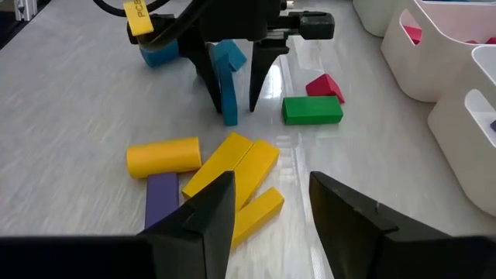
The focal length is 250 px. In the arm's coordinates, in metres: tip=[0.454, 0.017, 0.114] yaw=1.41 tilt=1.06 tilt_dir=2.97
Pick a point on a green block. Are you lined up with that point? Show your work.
Green block: at (311, 109)
Going straight down, the gripper lands at: (258, 254)
Gap right in the image ≈ 0.059 m
Gap up in the image ≈ 0.140 m
Image right, in the arm's axes = (cos(yaw), sin(yaw)) = (cos(1.41), sin(1.41)) = (0.160, 0.987)
Image up, in the arm's axes = (-sin(yaw), cos(yaw)) = (-0.987, 0.160)
Move = gap right × image right + gap up × image up = 0.059 × (0.160, 0.987) + 0.140 × (-0.987, 0.160) = (-0.129, 0.081) m
New position = tip + move = (0.454, 0.017) + (-0.129, 0.081) = (0.325, 0.098) m
Distance to move = √((-0.129)² + 0.081²) = 0.152 m
Lined up (within 0.02 m)? 0.152 ≥ 0.02, so no
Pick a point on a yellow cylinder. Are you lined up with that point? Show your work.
Yellow cylinder: at (163, 156)
Going straight down, the gripper lands at: (258, 254)
Gap right in the image ≈ -0.080 m
Gap up in the image ≈ 0.071 m
Image right, in the arm's axes = (cos(yaw), sin(yaw)) = (cos(1.41), sin(1.41)) = (0.160, 0.987)
Image up, in the arm's axes = (-sin(yaw), cos(yaw)) = (-0.987, 0.160)
Move = gap right × image right + gap up × image up = -0.080 × (0.160, 0.987) + 0.071 × (-0.987, 0.160) = (-0.083, -0.068) m
New position = tip + move = (0.454, 0.017) + (-0.083, -0.068) = (0.371, -0.051) m
Distance to move = √((-0.083)² + (-0.068)²) = 0.107 m
Lined up (within 0.02 m)? 0.107 ≥ 0.02, so no
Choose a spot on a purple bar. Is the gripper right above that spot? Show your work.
Purple bar: at (161, 194)
Going straight down, the gripper lands at: (258, 254)
Gap right in the image ≈ -0.080 m
Gap up in the image ≈ 0.042 m
Image right, in the arm's axes = (cos(yaw), sin(yaw)) = (cos(1.41), sin(1.41)) = (0.160, 0.987)
Image up, in the arm's axes = (-sin(yaw), cos(yaw)) = (-0.987, 0.160)
Move = gap right × image right + gap up × image up = -0.080 × (0.160, 0.987) + 0.042 × (-0.987, 0.160) = (-0.054, -0.072) m
New position = tip + move = (0.454, 0.017) + (-0.054, -0.072) = (0.400, -0.055) m
Distance to move = √((-0.054)² + (-0.072)²) = 0.090 m
Lined up (within 0.02 m)? 0.090 ≥ 0.02, so no
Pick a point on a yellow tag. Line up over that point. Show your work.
Yellow tag: at (137, 16)
Going straight down, the gripper lands at: (258, 254)
Gap right in the image ≈ -0.089 m
Gap up in the image ≈ 0.122 m
Image right, in the arm's axes = (cos(yaw), sin(yaw)) = (cos(1.41), sin(1.41)) = (0.160, 0.987)
Image up, in the arm's axes = (-sin(yaw), cos(yaw)) = (-0.987, 0.160)
Move = gap right × image right + gap up × image up = -0.089 × (0.160, 0.987) + 0.122 × (-0.987, 0.160) = (-0.135, -0.068) m
New position = tip + move = (0.454, 0.017) + (-0.135, -0.068) = (0.319, -0.051) m
Distance to move = √((-0.135)² + (-0.068)²) = 0.151 m
Lined up before moving (within 0.02 m)? 0.151 ≥ 0.02, so no
